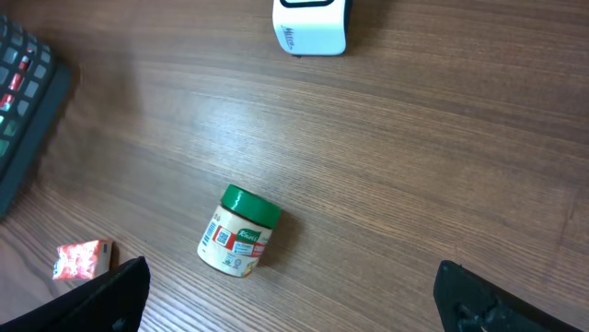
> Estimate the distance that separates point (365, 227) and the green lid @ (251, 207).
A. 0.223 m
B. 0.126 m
B.
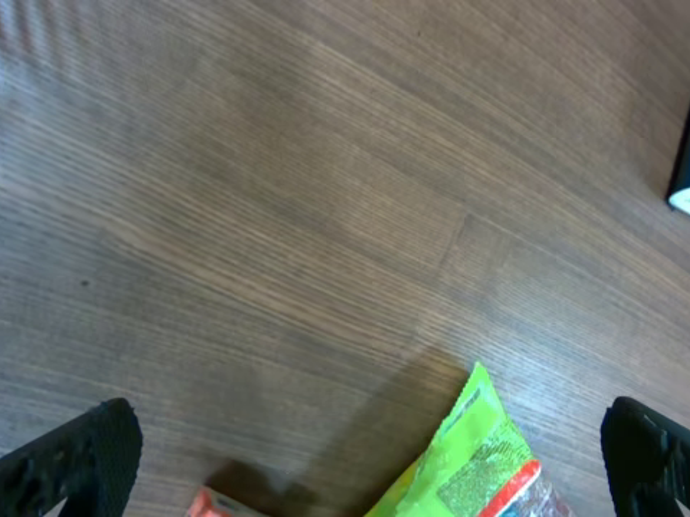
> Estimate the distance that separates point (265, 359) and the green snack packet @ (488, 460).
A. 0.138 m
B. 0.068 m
A.
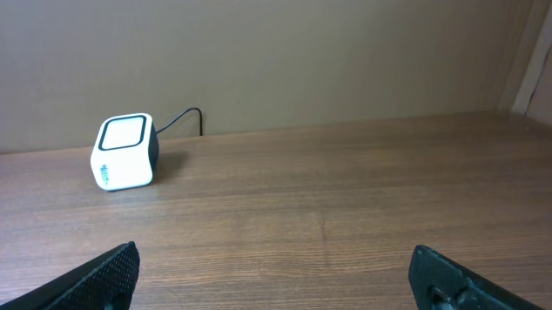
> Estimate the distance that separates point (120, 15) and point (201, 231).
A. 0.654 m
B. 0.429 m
B.
